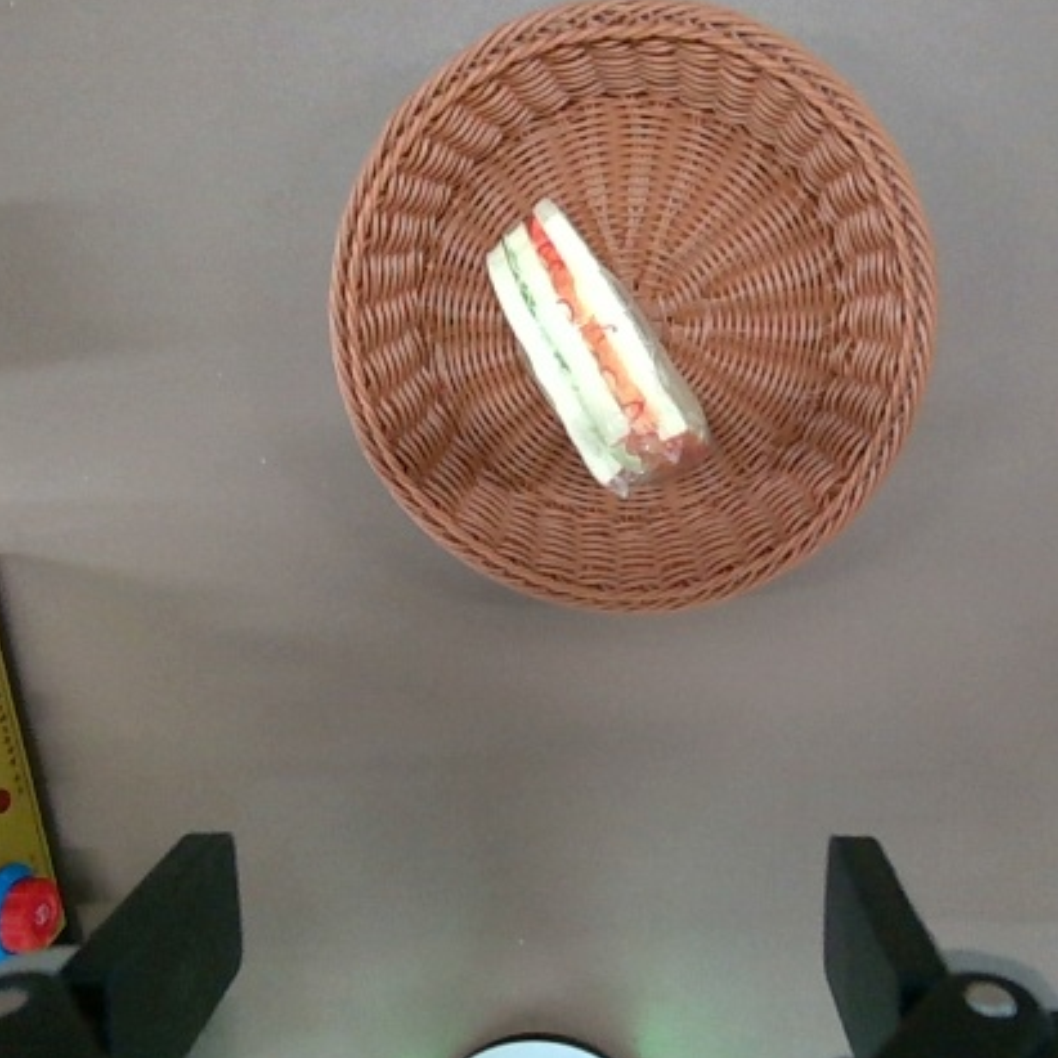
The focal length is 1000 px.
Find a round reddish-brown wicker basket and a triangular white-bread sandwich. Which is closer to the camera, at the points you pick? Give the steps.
Round reddish-brown wicker basket: at (814, 454), depth ≈ 52.8 cm
Triangular white-bread sandwich: at (598, 351), depth ≈ 44.7 cm
Depths: 44.7 < 52.8
Closer: triangular white-bread sandwich
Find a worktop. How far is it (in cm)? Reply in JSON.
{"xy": [171, 155], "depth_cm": 51.2}
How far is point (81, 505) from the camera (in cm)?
57.3
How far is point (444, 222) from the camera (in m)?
0.51
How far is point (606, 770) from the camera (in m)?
0.62
